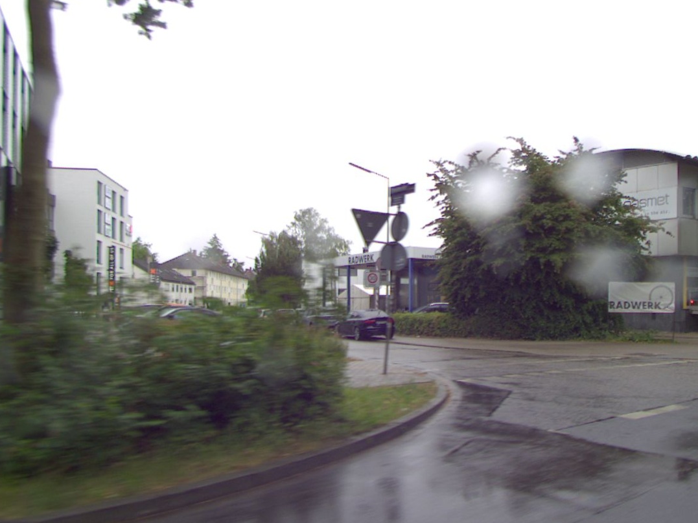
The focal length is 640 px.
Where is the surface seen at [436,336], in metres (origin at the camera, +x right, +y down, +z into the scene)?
(4.14, 3.40, 29.99)

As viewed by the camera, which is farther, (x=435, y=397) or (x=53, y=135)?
(x=435, y=397)

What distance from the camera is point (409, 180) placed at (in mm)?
12980

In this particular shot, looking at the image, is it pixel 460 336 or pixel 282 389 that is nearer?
pixel 282 389

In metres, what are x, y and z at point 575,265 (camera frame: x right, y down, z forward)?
(9.18, 0.18, 25.67)

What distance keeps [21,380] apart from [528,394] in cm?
703

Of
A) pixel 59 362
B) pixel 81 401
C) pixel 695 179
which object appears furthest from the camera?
pixel 695 179

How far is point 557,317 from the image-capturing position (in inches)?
1029

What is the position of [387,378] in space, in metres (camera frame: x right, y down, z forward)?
(0.66, 1.87, 10.53)

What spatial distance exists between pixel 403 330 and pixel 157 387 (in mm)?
27747

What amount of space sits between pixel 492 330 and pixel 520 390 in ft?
59.0

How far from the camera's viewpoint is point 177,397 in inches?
246

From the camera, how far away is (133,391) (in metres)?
5.64

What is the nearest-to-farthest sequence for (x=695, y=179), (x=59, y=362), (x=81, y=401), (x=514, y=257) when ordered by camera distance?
(x=81, y=401)
(x=59, y=362)
(x=514, y=257)
(x=695, y=179)

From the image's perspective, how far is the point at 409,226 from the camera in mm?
12964

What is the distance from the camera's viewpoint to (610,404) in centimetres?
878

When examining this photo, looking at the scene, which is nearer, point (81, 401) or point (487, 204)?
point (81, 401)

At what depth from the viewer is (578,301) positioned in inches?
1049

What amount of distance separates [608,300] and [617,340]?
1.69 m

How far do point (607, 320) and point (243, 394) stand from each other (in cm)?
2292

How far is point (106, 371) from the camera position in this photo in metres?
5.96

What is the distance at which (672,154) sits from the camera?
32303mm

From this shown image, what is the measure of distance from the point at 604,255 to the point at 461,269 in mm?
6007
